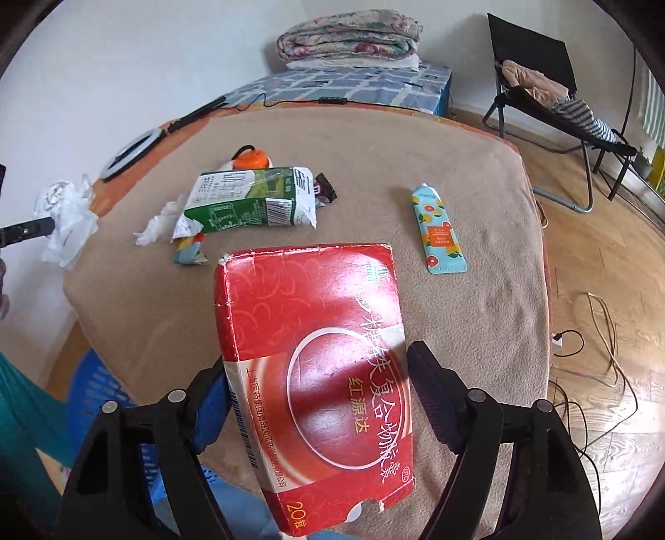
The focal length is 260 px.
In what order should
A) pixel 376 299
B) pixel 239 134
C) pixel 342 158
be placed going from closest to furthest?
pixel 376 299 → pixel 342 158 → pixel 239 134

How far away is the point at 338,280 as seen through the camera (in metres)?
0.100

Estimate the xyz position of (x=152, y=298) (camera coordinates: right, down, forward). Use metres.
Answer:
(-0.181, 0.023, 0.219)

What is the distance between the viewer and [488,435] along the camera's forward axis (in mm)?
51

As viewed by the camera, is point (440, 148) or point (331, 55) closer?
point (440, 148)

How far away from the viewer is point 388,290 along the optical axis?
10.9 cm

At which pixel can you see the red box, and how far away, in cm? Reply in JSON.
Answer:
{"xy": [311, 312], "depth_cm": 9.3}

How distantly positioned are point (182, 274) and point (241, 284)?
187 millimetres

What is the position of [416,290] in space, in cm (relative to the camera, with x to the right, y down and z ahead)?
(7.1, 1.1, 19.5)

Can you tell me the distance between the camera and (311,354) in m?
0.092

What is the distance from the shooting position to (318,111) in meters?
0.415

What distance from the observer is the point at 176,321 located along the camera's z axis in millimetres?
202

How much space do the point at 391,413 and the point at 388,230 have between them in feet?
0.564

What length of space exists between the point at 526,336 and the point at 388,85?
816mm

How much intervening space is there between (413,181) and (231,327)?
0.879ft

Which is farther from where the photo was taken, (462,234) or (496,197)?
(496,197)

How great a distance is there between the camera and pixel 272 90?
751mm

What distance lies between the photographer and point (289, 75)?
3.088 feet
